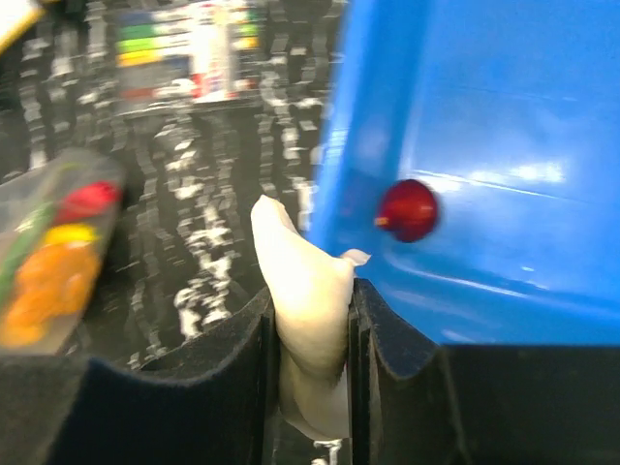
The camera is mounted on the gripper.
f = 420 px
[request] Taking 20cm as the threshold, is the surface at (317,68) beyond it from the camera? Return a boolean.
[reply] True
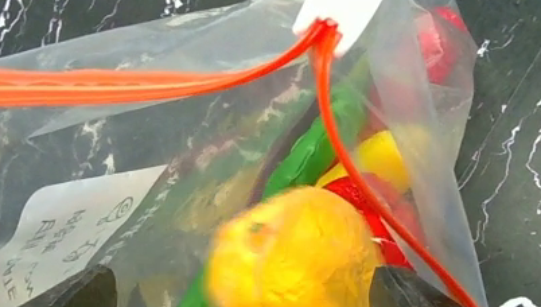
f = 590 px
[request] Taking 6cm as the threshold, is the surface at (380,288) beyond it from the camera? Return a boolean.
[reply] True
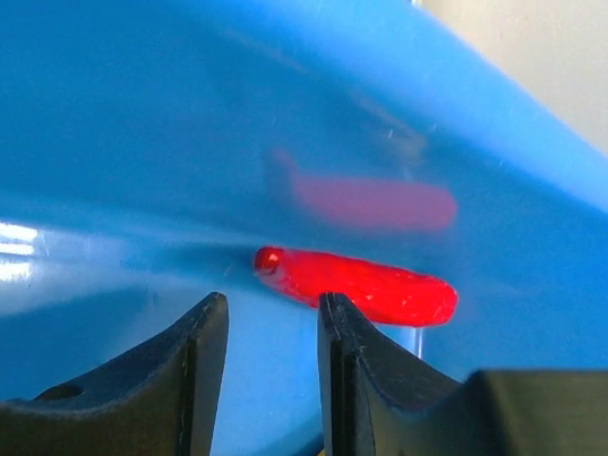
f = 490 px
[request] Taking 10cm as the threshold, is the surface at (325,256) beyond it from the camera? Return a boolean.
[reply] True
